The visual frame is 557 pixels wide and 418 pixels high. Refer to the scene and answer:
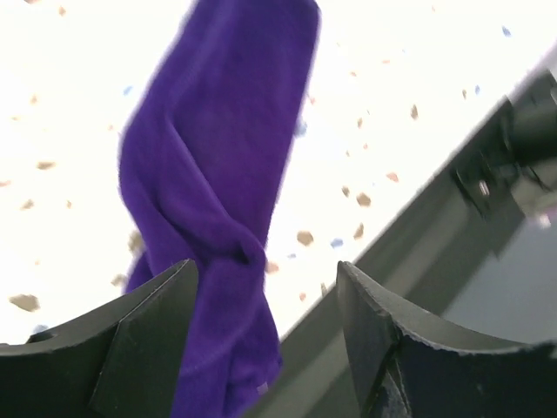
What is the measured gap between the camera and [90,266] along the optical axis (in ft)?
0.81

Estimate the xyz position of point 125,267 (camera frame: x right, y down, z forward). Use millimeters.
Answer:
(-119, 42, 253)

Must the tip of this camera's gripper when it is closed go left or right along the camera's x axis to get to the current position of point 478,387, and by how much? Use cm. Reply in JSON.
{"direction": "right", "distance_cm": 3.7}

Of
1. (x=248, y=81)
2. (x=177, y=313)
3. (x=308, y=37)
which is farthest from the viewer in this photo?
(x=308, y=37)

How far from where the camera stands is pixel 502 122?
380 millimetres

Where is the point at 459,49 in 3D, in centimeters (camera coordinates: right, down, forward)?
(19.6, -18.1, 37.4)

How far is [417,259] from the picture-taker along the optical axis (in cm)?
34.0

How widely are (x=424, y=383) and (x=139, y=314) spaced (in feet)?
0.23

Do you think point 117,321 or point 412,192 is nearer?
point 117,321

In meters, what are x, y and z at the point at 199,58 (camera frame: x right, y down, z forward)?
(-0.067, -0.122, 0.268)

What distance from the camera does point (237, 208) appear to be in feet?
0.90

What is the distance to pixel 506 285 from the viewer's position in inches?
14.99

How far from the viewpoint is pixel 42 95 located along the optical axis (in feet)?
0.78

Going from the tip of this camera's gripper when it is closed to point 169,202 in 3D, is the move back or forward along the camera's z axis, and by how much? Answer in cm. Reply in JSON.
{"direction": "forward", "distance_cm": 9.9}

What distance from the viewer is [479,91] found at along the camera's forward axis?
0.38 m

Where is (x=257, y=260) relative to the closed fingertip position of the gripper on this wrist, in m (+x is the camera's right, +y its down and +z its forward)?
(-0.010, 0.009, 0.083)

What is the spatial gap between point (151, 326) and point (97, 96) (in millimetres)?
219

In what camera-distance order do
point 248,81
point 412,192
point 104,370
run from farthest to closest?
point 412,192, point 248,81, point 104,370

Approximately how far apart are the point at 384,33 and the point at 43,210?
34.1cm

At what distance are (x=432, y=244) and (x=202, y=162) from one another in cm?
24.2

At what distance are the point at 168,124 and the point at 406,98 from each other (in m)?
0.24

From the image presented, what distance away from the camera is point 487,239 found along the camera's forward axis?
0.37 metres

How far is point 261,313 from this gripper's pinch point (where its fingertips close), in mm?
97

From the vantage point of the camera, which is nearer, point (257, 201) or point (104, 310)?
point (104, 310)

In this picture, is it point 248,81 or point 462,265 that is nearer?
point 248,81

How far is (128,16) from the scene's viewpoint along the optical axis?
0.849 ft

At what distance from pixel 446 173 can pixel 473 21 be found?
18.4 cm
